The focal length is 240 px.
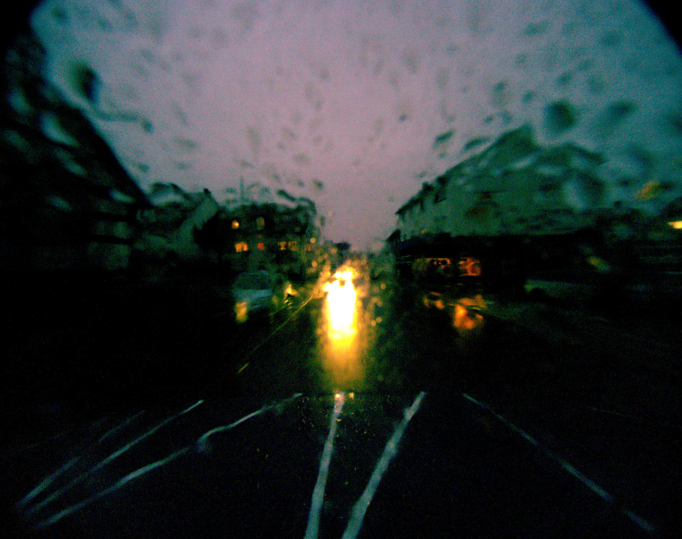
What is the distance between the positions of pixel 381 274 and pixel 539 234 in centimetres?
1723

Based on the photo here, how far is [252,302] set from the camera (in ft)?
21.1

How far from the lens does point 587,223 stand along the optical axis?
19.0m

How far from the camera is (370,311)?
9.03 m

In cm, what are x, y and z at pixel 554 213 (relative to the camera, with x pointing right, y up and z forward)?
(1721, 476, 1945)

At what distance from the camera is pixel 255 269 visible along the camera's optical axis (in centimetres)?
3351

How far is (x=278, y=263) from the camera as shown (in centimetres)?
3300

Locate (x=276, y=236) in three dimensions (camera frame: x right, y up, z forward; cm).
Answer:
(-903, 487, 3275)

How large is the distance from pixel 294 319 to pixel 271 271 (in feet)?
86.2

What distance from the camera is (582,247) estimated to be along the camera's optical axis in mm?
19059

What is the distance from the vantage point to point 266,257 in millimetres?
33174

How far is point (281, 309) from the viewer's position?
304 inches

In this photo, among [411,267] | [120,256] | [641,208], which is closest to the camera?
[120,256]

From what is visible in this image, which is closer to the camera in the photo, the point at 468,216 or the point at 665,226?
the point at 468,216

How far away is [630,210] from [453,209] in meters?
46.9

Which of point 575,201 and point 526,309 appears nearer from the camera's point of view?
point 526,309

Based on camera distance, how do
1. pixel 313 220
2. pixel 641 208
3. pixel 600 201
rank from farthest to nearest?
1. pixel 641 208
2. pixel 313 220
3. pixel 600 201

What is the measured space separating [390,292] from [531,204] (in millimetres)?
14556

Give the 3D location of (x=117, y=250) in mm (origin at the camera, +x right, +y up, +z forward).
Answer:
(-6925, 668, 7374)

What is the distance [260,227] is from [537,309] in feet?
106

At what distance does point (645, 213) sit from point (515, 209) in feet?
148

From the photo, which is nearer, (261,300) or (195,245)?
(261,300)

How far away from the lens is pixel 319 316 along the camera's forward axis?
28.2 feet
